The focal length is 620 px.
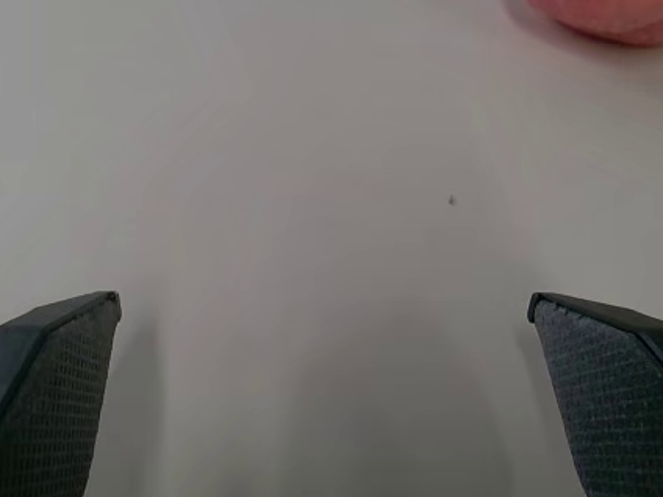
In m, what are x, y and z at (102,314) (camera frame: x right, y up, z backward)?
(-0.036, -0.010, -0.094)

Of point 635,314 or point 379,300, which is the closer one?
point 635,314

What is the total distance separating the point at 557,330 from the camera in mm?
96

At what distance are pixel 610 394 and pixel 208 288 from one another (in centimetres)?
7.6

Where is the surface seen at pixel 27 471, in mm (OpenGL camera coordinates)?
(-33, -25, -64)

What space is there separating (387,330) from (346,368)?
12 mm

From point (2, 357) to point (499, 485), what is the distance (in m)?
0.077

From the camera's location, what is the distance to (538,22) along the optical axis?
0.235m

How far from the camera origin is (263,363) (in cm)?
11.4

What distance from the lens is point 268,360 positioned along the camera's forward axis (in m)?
0.115

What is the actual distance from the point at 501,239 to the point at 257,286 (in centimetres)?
5.6

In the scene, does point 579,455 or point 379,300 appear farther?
point 379,300

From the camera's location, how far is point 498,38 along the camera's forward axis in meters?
0.224

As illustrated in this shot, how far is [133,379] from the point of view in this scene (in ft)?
0.360

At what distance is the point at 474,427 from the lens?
10.8 centimetres

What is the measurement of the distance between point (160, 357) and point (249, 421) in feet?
0.071

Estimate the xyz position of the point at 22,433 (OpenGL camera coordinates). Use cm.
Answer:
(-3.3, -2.0, -6.3)

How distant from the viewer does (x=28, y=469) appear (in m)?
0.064

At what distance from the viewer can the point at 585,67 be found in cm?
21.5
